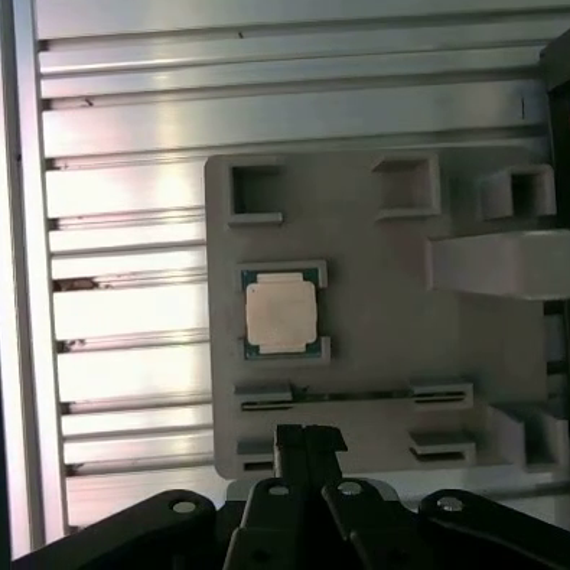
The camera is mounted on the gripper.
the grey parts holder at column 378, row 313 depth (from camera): 37 centimeters
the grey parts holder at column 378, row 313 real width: 22 centimeters
